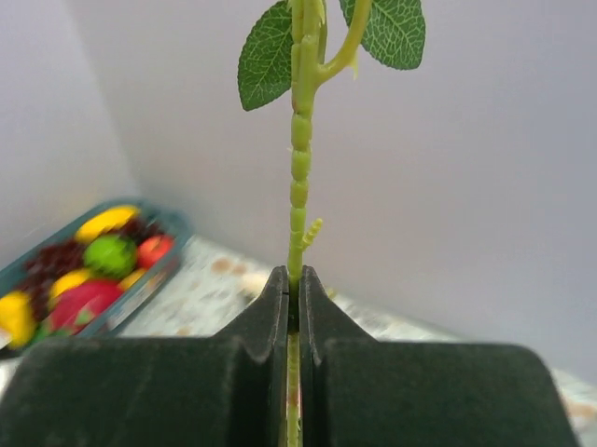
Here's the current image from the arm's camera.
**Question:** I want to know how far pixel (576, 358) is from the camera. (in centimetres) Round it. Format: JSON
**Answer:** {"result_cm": 54}

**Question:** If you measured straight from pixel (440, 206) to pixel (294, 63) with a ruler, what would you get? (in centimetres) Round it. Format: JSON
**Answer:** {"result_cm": 46}

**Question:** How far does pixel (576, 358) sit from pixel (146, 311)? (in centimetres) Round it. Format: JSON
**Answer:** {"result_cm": 70}

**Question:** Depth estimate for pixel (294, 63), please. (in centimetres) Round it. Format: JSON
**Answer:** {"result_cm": 10}

